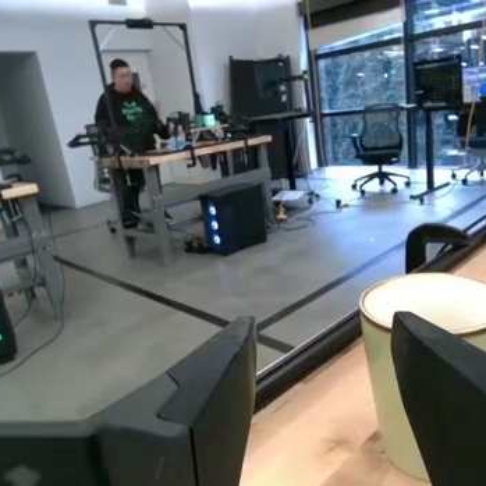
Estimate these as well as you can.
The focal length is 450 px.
How deep is the cream mug relative to the fingertips, in the gripper's pointing direction in mm?
Answer: 161 mm.
gripper to the cream mug: go left or go right?
Answer: Right.
